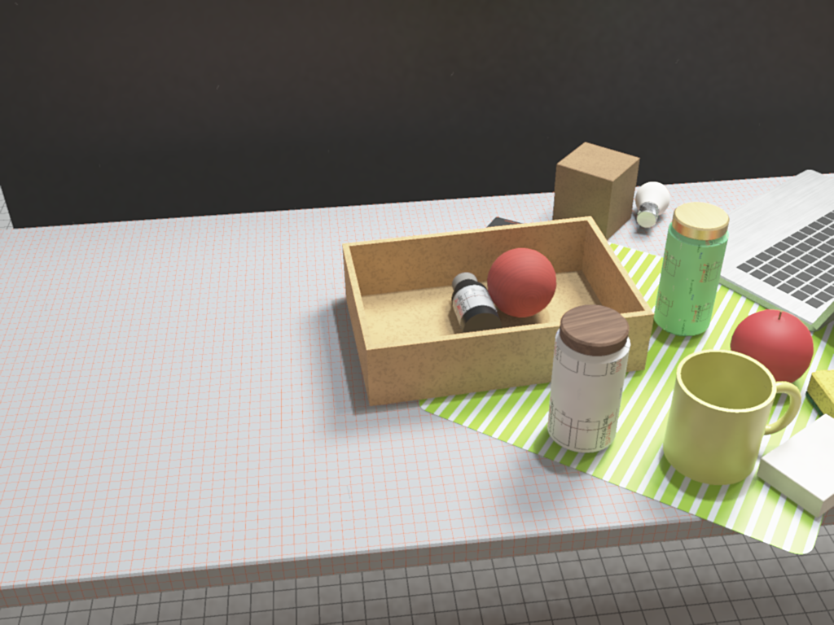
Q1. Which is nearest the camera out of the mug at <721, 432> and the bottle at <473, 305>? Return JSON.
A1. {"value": "mug"}

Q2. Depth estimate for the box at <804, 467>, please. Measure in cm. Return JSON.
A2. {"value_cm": 89}

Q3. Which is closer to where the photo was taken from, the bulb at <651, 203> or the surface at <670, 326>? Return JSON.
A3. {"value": "surface at <670, 326>"}

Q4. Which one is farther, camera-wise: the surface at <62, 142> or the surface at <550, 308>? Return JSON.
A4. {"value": "surface at <62, 142>"}

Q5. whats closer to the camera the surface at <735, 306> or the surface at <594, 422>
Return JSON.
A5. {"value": "surface at <594, 422>"}

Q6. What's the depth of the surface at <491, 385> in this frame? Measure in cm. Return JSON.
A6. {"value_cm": 101}

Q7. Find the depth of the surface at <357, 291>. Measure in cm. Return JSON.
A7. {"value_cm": 103}

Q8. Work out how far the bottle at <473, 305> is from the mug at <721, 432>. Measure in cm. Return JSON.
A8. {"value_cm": 31}

